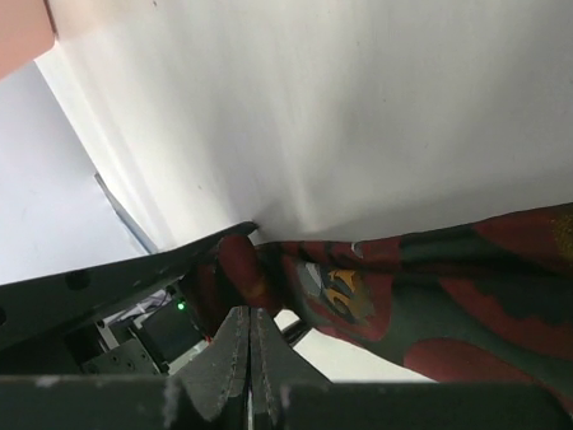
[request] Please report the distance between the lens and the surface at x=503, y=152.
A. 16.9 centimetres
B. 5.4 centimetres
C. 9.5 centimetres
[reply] C
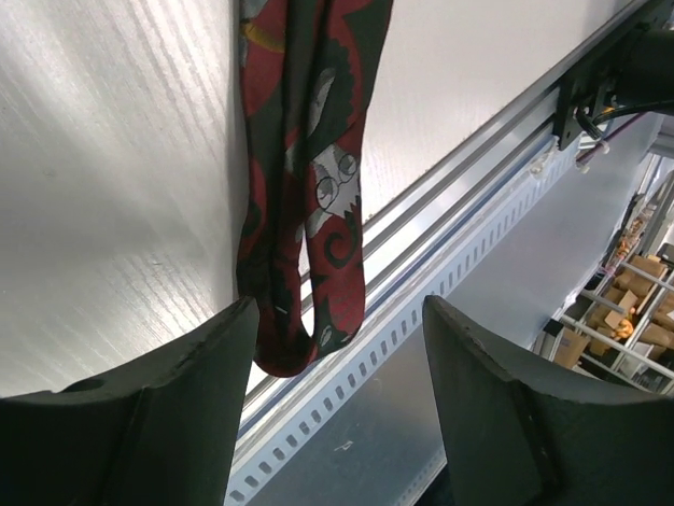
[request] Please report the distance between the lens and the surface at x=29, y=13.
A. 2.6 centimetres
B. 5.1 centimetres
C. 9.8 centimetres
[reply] C
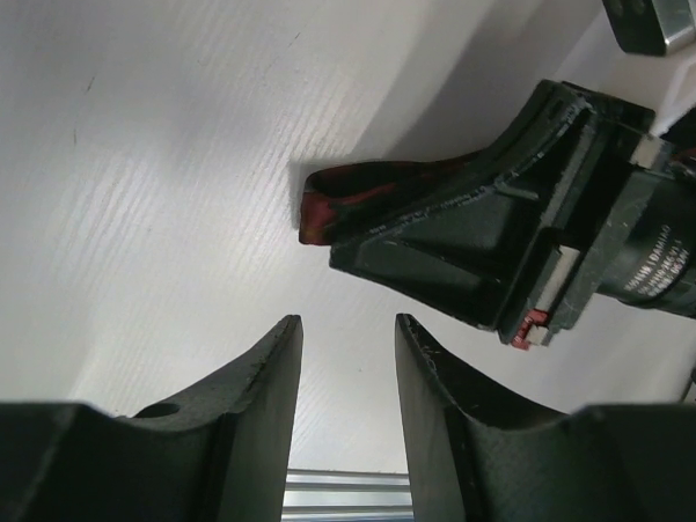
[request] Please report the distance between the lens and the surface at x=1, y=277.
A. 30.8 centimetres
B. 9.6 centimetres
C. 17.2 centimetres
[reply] C
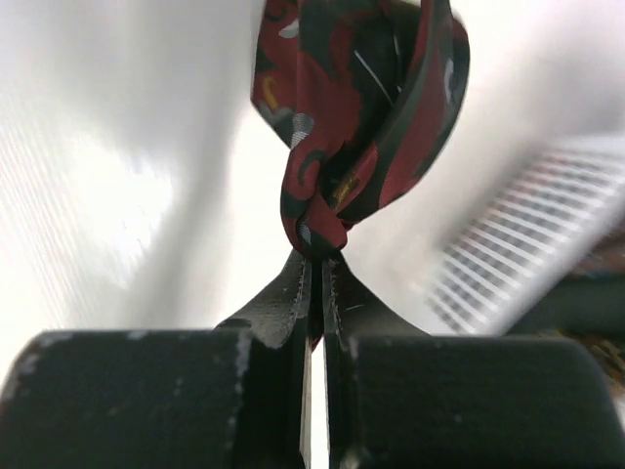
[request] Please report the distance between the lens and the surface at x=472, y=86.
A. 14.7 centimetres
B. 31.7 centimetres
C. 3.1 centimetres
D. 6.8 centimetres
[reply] B
